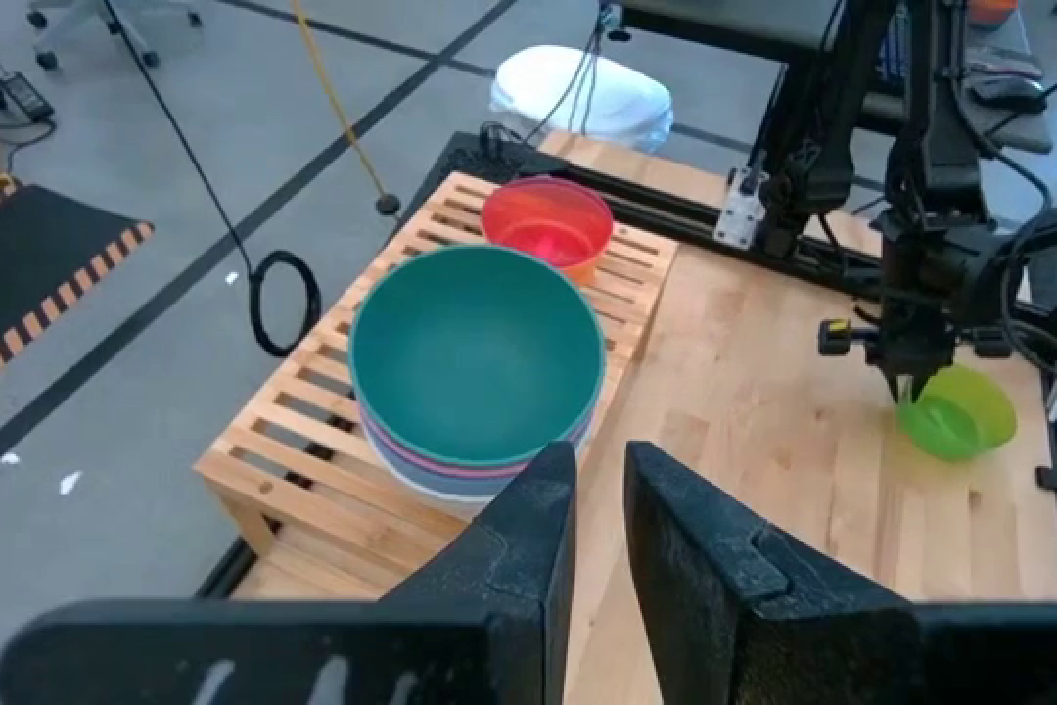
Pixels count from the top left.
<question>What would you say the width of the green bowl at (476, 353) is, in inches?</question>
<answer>roughly 5.8 in</answer>
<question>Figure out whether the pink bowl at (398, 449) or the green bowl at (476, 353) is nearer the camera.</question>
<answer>the pink bowl</answer>
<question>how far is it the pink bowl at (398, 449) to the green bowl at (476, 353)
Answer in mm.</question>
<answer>roughly 101 mm</answer>
